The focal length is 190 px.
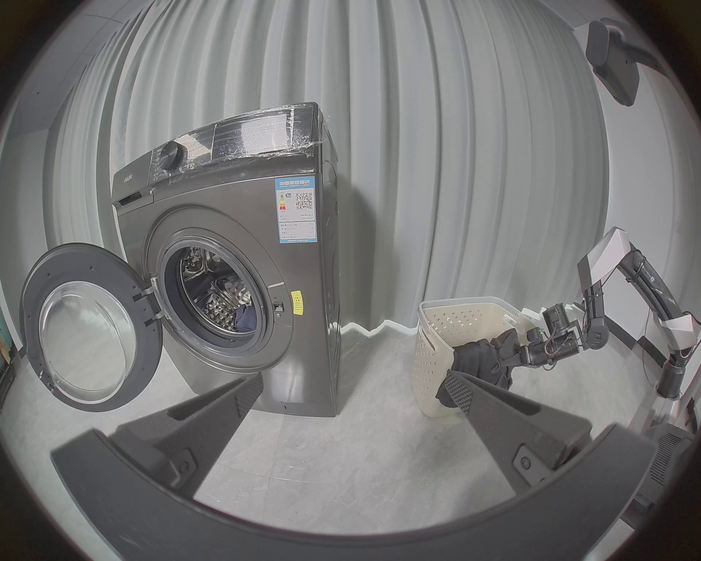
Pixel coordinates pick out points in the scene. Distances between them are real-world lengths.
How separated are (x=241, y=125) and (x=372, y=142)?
583 mm

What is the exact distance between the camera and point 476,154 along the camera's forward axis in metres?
0.700

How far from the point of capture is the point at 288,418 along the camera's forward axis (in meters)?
0.555

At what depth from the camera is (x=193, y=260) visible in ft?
1.962

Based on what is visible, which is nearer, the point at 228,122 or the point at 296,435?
the point at 228,122

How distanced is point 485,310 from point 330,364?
0.624 m

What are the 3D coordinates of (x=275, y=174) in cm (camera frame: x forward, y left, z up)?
(26.9, 12.0, 17.0)

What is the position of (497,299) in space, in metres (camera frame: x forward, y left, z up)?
(0.619, -0.571, -0.076)

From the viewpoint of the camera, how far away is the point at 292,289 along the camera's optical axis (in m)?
0.353

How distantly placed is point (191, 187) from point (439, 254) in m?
0.969

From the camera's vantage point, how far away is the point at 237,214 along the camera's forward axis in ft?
0.971

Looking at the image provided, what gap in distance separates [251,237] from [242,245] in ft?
0.089

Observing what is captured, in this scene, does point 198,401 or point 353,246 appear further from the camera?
point 353,246

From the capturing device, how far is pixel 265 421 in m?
0.533

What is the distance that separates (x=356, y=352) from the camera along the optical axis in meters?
0.874

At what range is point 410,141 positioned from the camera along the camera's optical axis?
68.7 cm

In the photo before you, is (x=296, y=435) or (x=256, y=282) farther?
(x=296, y=435)
